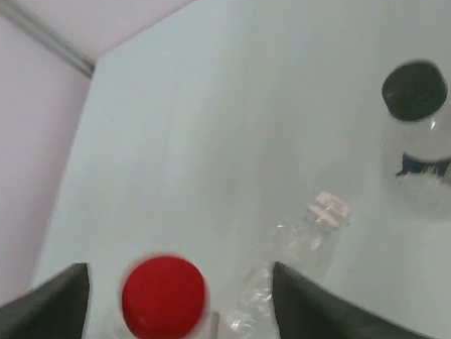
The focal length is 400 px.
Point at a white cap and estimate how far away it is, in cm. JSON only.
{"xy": [328, 207], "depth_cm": 35.1}
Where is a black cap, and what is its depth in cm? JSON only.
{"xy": [415, 91], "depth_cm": 21.6}
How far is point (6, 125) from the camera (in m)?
0.791
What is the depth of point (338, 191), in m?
0.398
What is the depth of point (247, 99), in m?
0.536
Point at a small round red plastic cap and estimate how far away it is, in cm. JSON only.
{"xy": [163, 298], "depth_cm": 13.4}
